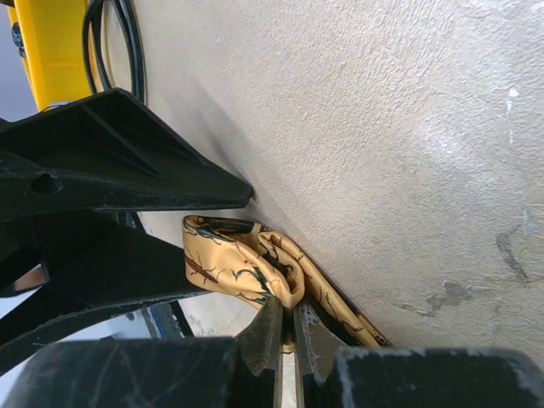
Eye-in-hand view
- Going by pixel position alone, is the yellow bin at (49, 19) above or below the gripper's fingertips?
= above
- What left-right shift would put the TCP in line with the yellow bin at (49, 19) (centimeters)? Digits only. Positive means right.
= -24.6
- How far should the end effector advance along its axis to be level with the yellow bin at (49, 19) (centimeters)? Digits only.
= 32.7
